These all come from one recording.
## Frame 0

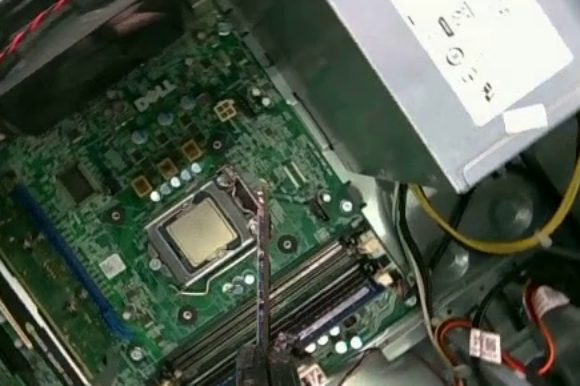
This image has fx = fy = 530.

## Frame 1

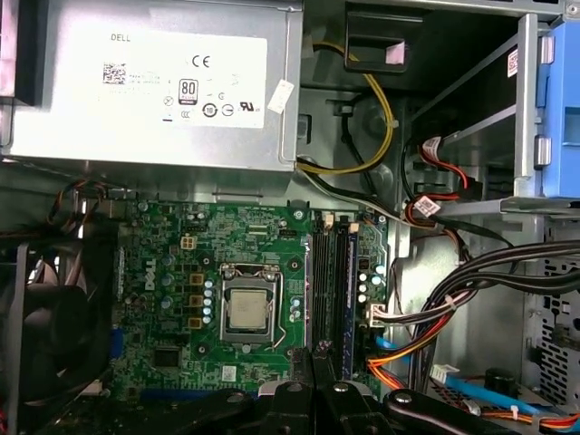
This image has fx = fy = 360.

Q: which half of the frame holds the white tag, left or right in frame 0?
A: Right
